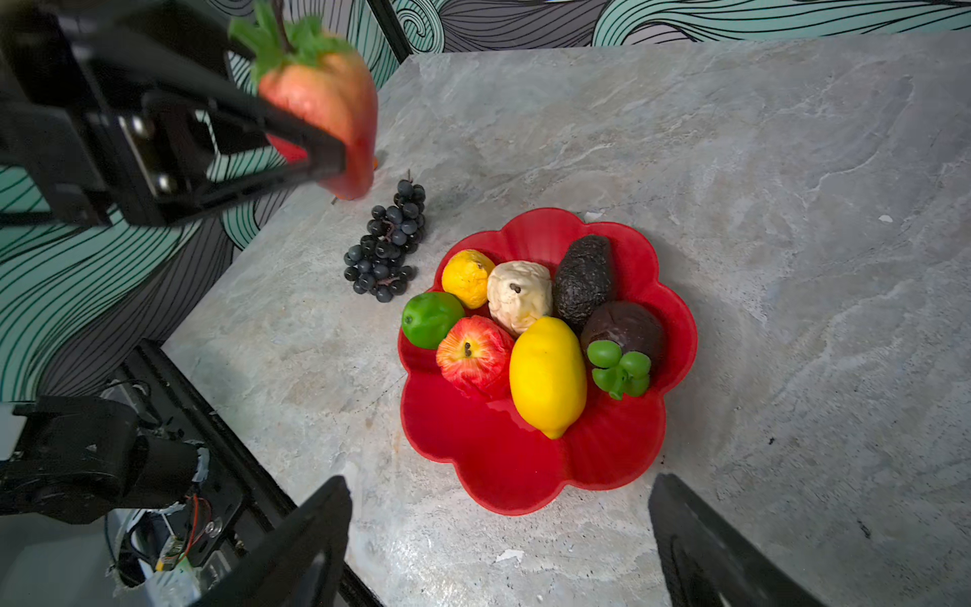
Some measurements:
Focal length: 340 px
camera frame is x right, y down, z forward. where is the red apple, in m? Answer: (-0.018, 0.045, 0.281)
